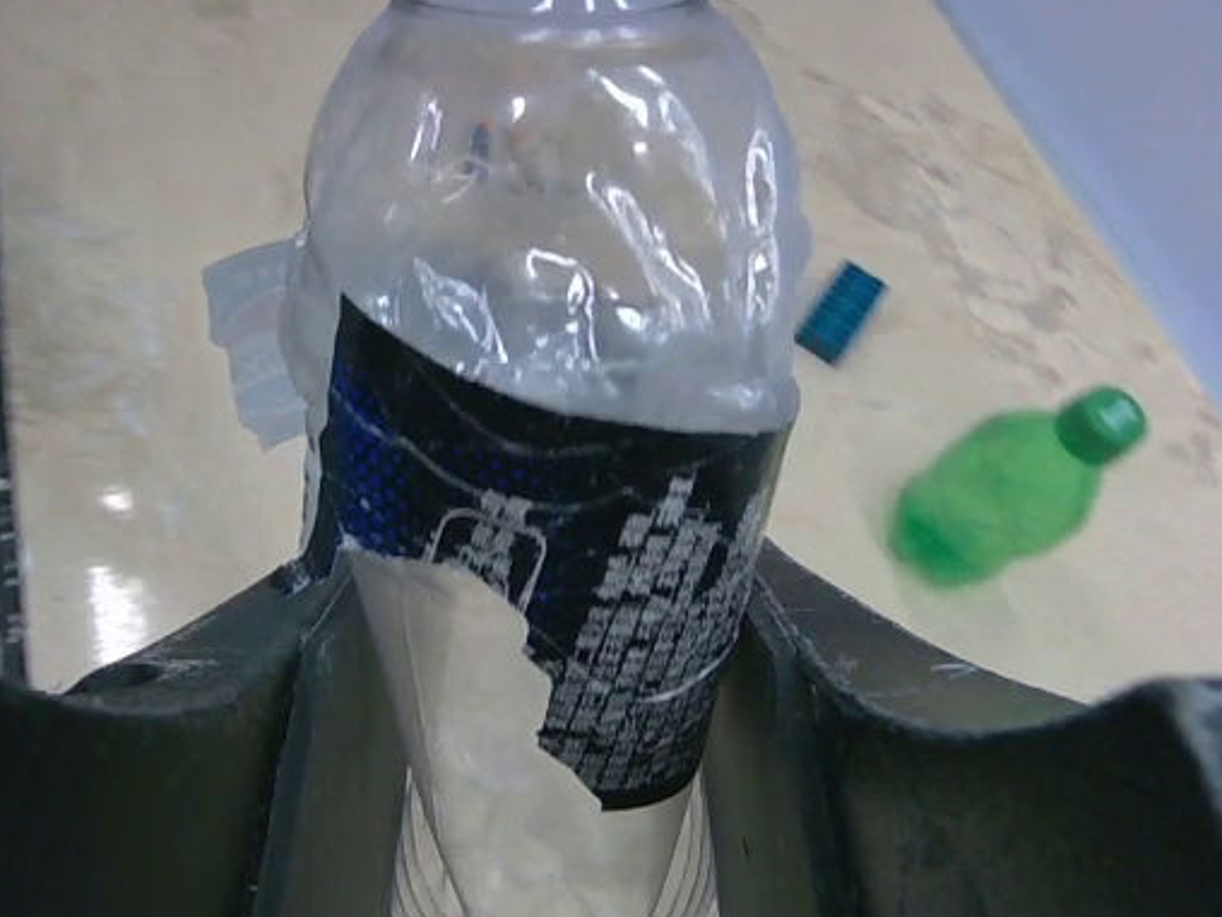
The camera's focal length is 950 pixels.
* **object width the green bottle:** 6.3 cm
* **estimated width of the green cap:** 3.4 cm
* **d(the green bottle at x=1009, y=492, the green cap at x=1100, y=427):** 5.7 cm
